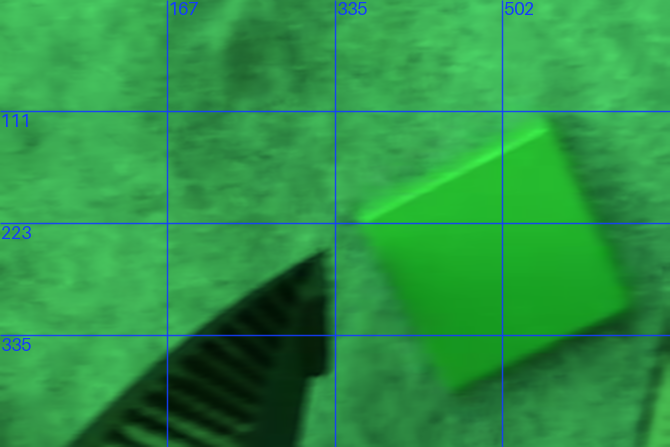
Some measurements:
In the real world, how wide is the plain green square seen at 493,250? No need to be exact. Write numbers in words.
Thirty-five millimetres

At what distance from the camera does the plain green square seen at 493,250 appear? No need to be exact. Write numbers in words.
One hundred twenty-six millimetres

